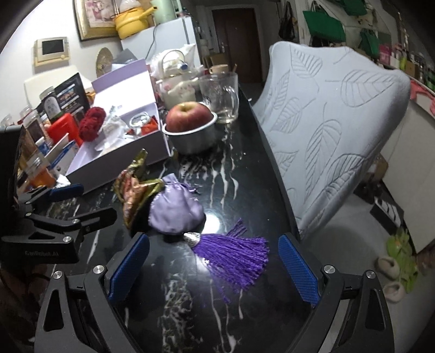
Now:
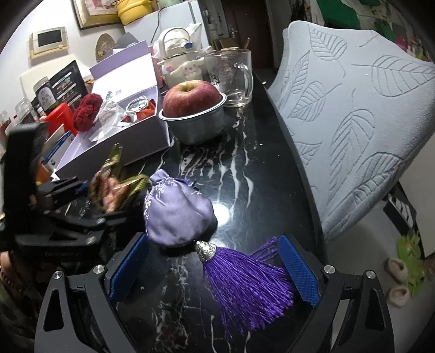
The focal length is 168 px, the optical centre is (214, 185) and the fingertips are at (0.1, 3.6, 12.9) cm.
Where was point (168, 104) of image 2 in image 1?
[171, 122]
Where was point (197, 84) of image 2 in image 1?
[194, 106]
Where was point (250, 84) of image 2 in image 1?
[236, 104]
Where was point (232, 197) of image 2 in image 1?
[222, 193]
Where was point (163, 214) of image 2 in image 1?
[164, 208]
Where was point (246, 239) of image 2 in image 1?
[234, 221]
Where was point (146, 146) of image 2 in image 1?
[150, 156]
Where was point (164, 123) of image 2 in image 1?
[165, 137]
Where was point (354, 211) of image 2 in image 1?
[327, 206]
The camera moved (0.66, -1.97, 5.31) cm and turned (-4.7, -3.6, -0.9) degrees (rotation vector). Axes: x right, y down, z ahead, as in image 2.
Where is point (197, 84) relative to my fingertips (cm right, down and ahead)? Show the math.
Same point in image 1: (194, 106)
Lens distortion: too large to triangulate
Estimated depth ≈ 19.2 cm
Right of the camera ≈ -2.1 cm
Down from the camera ≈ -13.3 cm
From the fingertips = (right, down, depth) − fingertips = (-2.1, -13.3, 19.2) − (0.1, 3.6, 12.9) = (-2.2, -16.9, 6.3) cm
Between the fingers? no
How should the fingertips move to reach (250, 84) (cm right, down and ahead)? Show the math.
Same point in image 1: (236, 104)
Lens distortion: too large to triangulate
Estimated depth ≈ 23.2 cm
Right of the camera ≈ 6.0 cm
Down from the camera ≈ -16.4 cm
From the fingertips = (right, down, depth) − fingertips = (6.0, -16.4, 23.2) − (0.1, 3.6, 12.9) = (5.9, -20.0, 10.3) cm
Between the fingers? no
